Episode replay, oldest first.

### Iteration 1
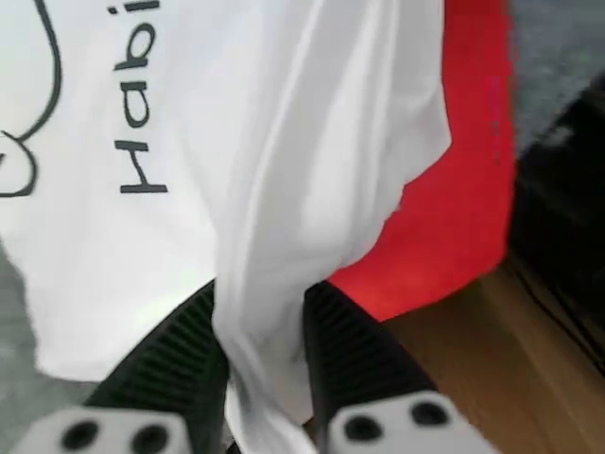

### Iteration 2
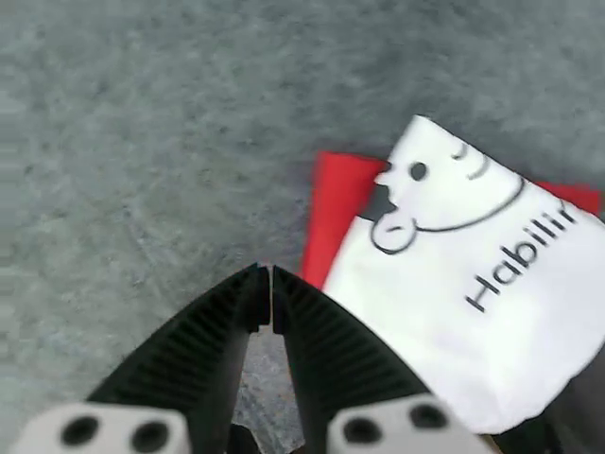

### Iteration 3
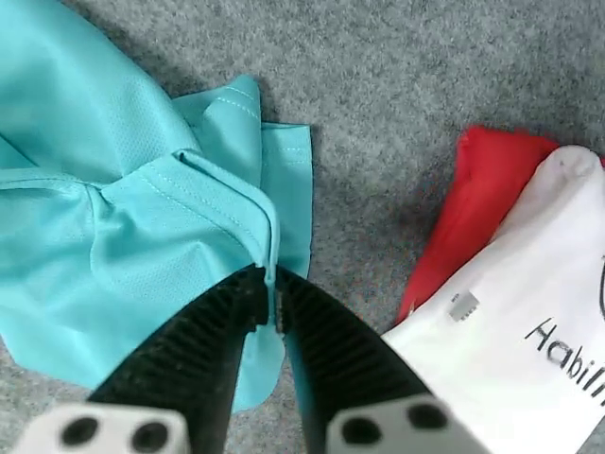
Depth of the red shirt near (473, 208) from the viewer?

20.8 centimeters

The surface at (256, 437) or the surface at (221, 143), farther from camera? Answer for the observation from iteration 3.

the surface at (256, 437)

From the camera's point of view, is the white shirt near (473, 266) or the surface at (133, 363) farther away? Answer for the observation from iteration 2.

the white shirt near (473, 266)

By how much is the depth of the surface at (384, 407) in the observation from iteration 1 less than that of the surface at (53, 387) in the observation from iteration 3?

14.9 centimeters

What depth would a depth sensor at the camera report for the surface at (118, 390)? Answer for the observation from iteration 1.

8.3 centimeters

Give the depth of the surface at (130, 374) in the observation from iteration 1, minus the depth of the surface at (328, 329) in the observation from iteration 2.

-2.0 centimeters

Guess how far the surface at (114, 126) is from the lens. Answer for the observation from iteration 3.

16.9 centimeters

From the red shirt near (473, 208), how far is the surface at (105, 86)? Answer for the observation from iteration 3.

17.0 centimeters

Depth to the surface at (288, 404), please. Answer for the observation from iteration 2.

28.7 centimeters

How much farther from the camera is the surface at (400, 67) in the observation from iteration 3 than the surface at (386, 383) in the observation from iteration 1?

12.4 centimeters

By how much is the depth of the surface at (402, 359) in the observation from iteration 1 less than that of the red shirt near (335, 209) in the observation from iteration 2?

15.1 centimeters

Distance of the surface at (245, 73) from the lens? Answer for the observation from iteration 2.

23.2 centimeters

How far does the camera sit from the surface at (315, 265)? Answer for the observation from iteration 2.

25.1 centimeters

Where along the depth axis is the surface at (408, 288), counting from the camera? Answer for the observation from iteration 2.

24.3 centimeters

